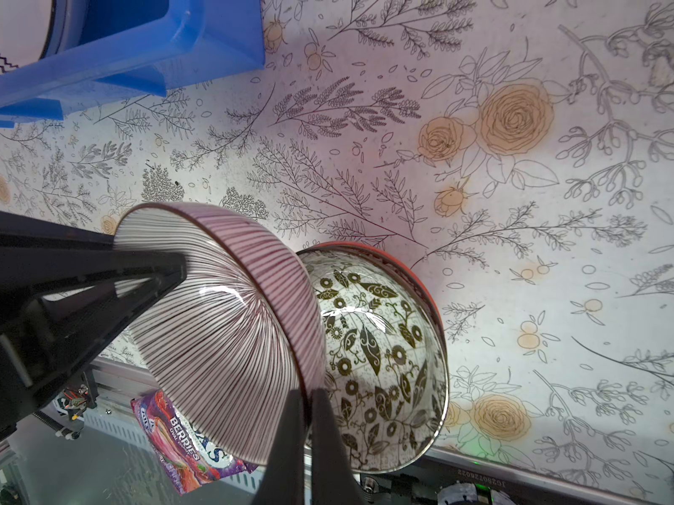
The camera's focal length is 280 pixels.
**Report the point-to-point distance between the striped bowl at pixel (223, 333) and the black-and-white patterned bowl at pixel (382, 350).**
roughly 10 centimetres

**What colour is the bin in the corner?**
The bin is blue.

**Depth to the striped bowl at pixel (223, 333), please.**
15 centimetres from the camera.

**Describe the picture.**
A black gripper holds a striped bowl beside a leaf-patterned bowl on a floral-patterned surface, with a blue bin in the corner.

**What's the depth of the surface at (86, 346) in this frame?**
12 centimetres.

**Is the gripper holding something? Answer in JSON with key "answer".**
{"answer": "yes"}

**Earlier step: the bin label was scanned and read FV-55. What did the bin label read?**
The bin label read FV-55.

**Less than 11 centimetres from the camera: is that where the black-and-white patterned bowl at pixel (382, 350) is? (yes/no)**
No.

